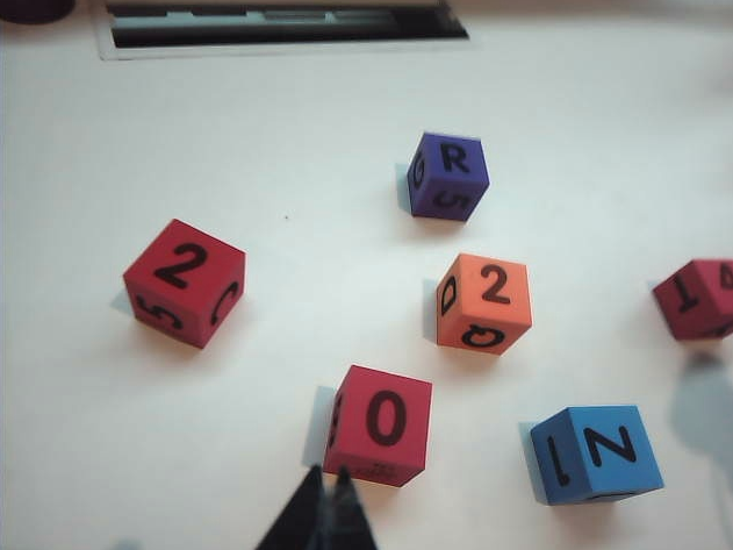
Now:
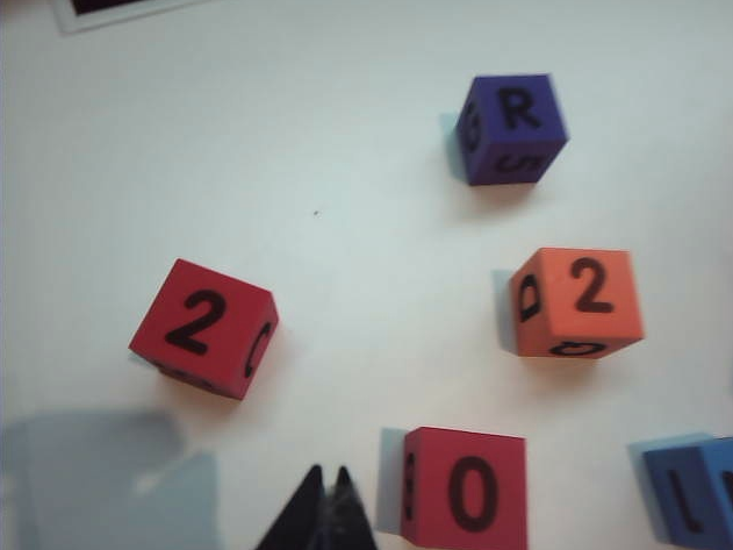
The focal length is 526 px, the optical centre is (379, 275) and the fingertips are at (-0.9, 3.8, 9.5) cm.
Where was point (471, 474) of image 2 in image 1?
[386, 403]
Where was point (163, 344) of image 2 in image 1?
[151, 277]
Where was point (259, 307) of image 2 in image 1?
[233, 262]
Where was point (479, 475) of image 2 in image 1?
[392, 404]
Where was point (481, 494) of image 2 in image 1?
[393, 419]
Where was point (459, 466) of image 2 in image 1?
[377, 397]
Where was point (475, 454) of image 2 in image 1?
[391, 389]
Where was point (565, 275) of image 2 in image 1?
[476, 274]
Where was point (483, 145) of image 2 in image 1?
[426, 180]
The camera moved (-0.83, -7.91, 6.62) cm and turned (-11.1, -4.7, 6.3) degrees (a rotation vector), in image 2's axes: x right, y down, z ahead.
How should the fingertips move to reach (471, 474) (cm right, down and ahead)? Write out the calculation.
In image 1: (386, 403)
Lens distortion: small
Corrected for the turn = (386, 403) rotated by (11.1, 4.7, -6.3) degrees = (437, 295)
Shift in y = 295 - 474 = -179 px
Pixels from centre = 295 - 275 = 20 px
Depth = (focal length * move down - pixels from centre * move ahead) / shift = (526 * (-7.91) - 20 * 6.62) / (-179) = (-4160.66 - 132.4) / (-179) = -4293.06 / (-179) = 24.0 cm
Right of the camera = (x - centre x) * depth / focal length = (471 - 379) * 24.0 / 526 = 4.2 cm
Down from the camera = (y - centre y) * depth / focal length = (474 - 275) * 24.0 / 526 = 9.1 cm
Offset = (right, down, depth) - fingertips = (4.2, 9.1, 24.0) - (-0.9, 3.8, 9.5) = (5.1, 5.3, 14.5) cm
Between the fingers? no
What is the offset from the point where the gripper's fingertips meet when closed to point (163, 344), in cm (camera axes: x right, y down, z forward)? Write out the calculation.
In image 1: (151, 277)
Lens distortion: small
Corrected for the turn = (151, 277) rotated by (11.1, 4.7, -6.3) degrees = (194, 198)
Shift in y = 198 - 344 = -146 px
Pixels from centre = 198 - 275 = -77 px
Depth = (focal length * move down - pixels from centre * move ahead) / shift = (526 * (-7.91) - (-77) * 6.62) / (-146) = (-4160.66 - (-509.74)) / (-146) = -3650.92 / (-146) = 25.0 cm
Right of the camera = (x - centre x) * depth / focal length = (163 - 379) * 25.0 / 526 = -10.3 cm
Down from the camera = (y - centre y) * depth / focal length = (344 - 275) * 25.0 / 526 = 3.3 cm
Offset = (right, down, depth) - fingertips = (-10.3, 3.3, 25.0) - (-0.9, 3.8, 9.5) = (-9.4, -0.5, 15.5) cm
Between the fingers? no
